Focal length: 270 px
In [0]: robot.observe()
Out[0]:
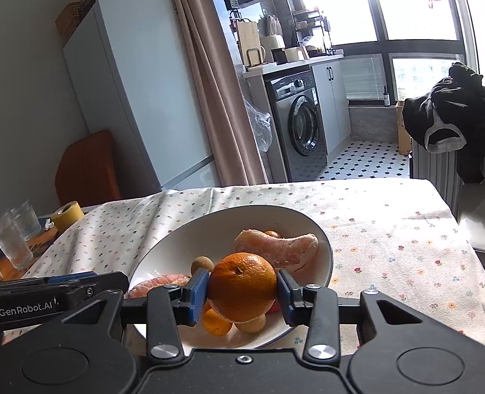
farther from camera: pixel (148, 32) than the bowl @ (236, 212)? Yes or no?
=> Yes
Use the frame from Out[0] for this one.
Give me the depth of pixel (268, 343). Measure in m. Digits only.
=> 0.157
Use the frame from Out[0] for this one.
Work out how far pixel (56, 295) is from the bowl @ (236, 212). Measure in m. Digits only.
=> 0.240
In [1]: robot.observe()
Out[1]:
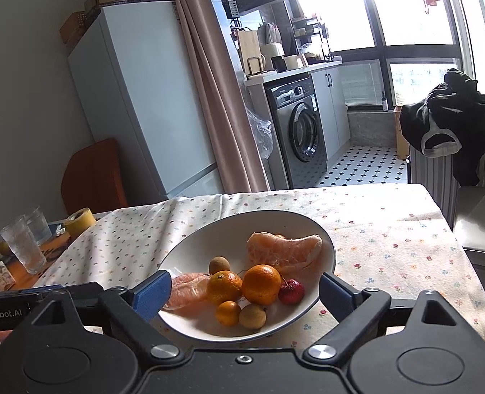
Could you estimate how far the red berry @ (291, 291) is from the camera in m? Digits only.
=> 0.243
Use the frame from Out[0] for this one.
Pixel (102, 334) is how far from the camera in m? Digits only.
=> 0.057
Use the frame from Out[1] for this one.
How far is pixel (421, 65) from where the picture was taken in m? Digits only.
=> 1.849
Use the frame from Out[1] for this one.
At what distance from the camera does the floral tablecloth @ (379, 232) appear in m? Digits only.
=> 0.307
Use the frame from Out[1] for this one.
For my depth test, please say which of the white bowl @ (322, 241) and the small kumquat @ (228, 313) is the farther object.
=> white bowl
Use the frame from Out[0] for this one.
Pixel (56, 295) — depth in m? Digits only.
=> 0.109
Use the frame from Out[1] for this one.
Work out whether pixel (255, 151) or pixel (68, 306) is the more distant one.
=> pixel (255, 151)
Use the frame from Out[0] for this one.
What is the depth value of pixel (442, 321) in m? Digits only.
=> 0.155
